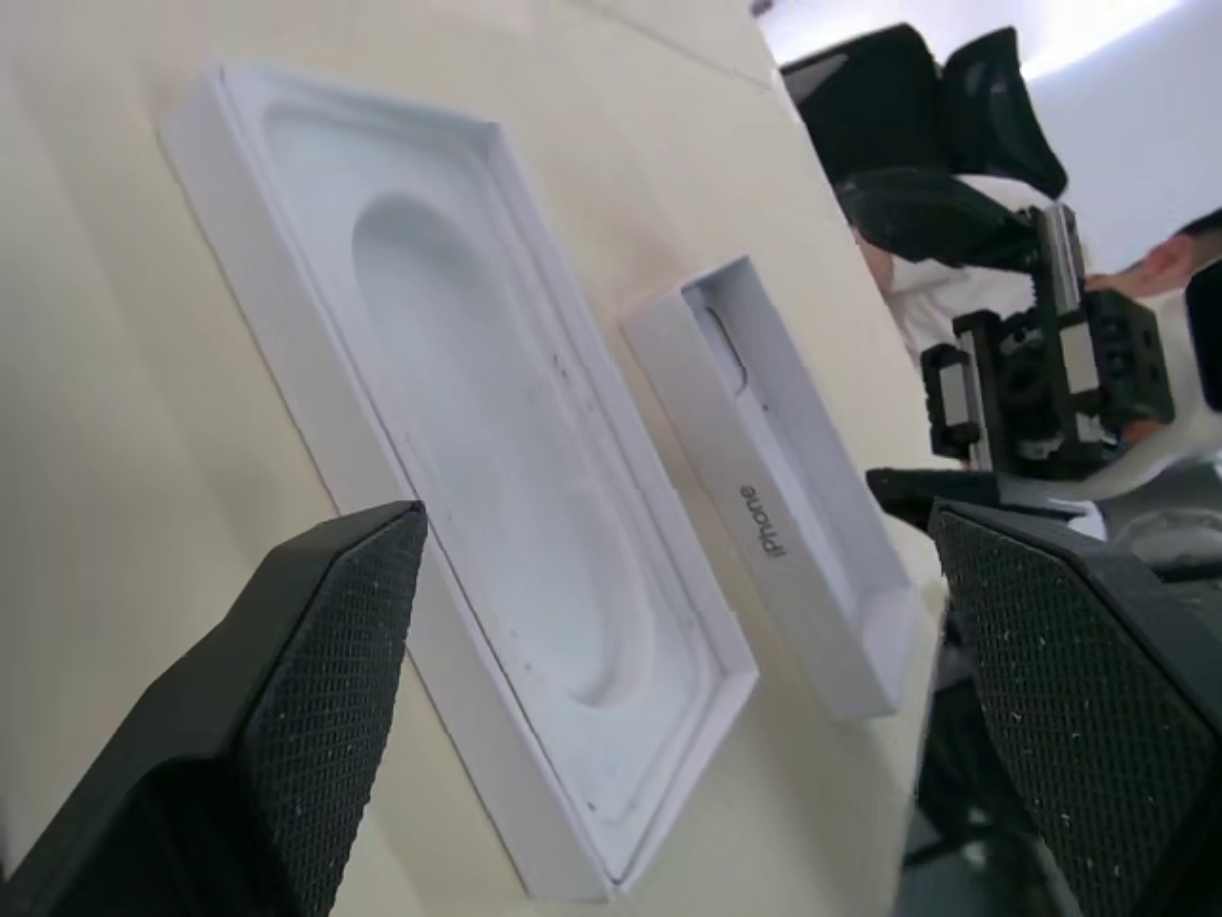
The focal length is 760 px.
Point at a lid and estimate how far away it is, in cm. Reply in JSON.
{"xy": [793, 554], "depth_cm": 28.8}
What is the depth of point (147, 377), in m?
0.13
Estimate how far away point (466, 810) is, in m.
0.15
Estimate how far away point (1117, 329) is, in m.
0.21
